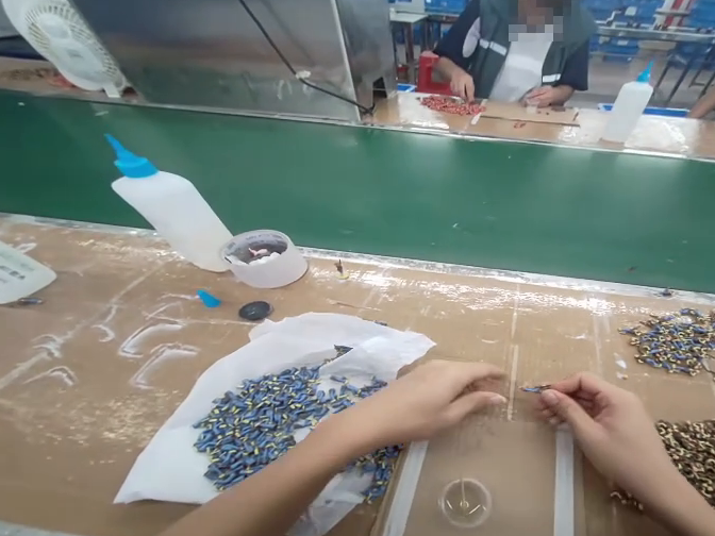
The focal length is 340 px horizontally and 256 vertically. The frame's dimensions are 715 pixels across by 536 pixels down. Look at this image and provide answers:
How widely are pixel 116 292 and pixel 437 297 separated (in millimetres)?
403

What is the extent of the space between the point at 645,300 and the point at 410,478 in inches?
15.49

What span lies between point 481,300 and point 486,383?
0.153m

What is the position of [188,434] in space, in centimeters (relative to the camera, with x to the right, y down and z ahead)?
(-14.2, 19.6, 34.1)

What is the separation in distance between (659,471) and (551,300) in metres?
0.267

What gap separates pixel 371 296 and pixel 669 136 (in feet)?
3.469

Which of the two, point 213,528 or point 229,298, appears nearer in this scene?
point 213,528

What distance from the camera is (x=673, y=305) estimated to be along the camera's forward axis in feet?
1.118

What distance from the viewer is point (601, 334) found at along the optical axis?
0.334m

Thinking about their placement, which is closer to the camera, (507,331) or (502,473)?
(502,473)

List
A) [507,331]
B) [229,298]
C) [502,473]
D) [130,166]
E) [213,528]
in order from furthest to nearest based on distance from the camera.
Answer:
[229,298], [130,166], [507,331], [502,473], [213,528]

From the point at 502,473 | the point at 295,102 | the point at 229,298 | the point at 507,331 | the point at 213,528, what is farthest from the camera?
the point at 295,102

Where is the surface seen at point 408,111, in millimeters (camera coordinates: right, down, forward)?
(390, -1484, 2598)

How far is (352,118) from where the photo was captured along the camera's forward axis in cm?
98.4

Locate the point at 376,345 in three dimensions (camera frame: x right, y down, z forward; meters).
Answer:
(0.020, 0.109, 0.359)

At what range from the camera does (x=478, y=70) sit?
3.715ft

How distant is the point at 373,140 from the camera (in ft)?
3.428

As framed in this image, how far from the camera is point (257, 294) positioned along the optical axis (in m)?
0.492

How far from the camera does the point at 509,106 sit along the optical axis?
3.275 ft

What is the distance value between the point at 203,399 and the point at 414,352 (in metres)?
0.202

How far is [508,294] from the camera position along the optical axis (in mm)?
412

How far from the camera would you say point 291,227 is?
1341 mm
